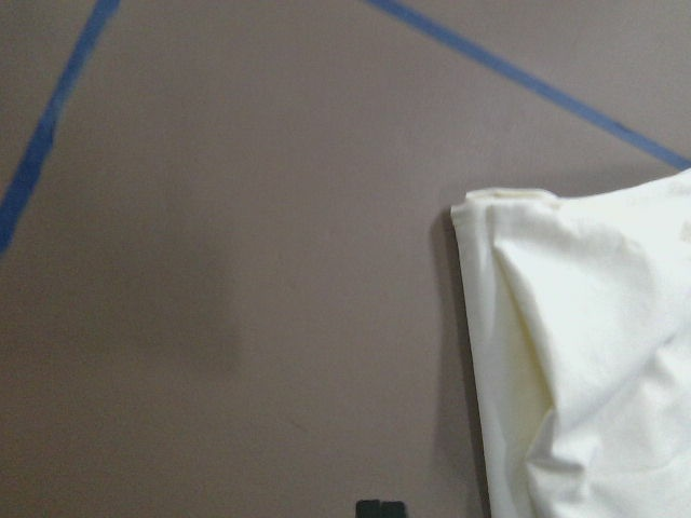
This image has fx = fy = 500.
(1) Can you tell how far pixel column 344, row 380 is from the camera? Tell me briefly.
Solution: Roughly 25.5 centimetres.
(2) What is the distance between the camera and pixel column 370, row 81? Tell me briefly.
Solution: Approximately 28.2 centimetres.
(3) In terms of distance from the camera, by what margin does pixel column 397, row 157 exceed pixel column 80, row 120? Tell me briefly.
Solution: Looks like 4.4 centimetres.
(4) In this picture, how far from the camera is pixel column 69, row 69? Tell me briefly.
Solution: Close to 23.8 centimetres.
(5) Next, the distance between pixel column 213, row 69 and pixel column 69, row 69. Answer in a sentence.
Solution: My estimate is 6.7 centimetres.
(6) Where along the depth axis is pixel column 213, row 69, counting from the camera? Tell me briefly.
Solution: About 25.7 centimetres.
